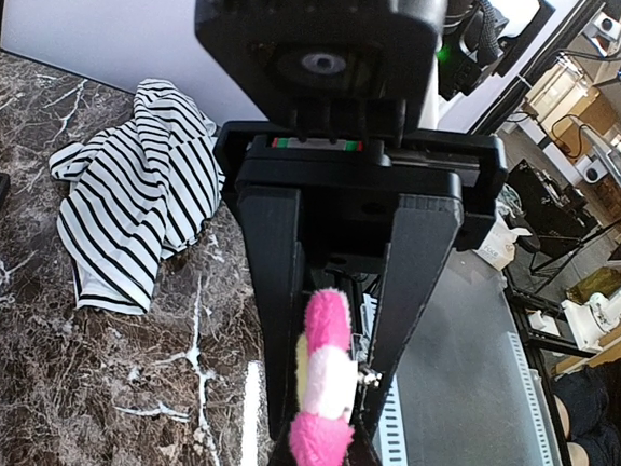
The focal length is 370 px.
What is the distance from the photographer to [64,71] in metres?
0.52

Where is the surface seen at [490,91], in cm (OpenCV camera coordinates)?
(36.0, -28.3, 64.4)

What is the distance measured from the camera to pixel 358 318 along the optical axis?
0.49 metres

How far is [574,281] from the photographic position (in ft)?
11.78

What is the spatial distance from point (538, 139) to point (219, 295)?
66.5 cm

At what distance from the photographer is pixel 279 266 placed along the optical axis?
10.8 cm

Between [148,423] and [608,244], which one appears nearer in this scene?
[148,423]

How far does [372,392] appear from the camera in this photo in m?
0.10

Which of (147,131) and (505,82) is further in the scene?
(505,82)

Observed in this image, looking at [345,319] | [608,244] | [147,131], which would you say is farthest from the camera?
[608,244]

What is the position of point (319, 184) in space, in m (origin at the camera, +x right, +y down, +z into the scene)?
(0.003, -0.014, 0.111)

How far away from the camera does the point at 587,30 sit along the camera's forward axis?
0.50m

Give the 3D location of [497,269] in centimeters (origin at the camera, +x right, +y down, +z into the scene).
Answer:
(45.3, 8.8, 81.6)

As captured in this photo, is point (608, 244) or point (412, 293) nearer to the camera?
point (412, 293)

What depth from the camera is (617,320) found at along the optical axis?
75.1 cm

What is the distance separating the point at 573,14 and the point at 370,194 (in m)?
0.73

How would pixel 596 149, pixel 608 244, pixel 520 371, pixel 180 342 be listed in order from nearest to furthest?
pixel 180 342 < pixel 596 149 < pixel 520 371 < pixel 608 244

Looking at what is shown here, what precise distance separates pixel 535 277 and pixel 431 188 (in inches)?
143.76

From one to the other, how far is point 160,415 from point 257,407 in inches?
4.03

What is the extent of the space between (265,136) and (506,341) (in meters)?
0.72

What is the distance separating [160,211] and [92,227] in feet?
0.27

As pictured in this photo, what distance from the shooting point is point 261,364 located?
1.277 ft

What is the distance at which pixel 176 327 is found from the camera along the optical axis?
1.198ft
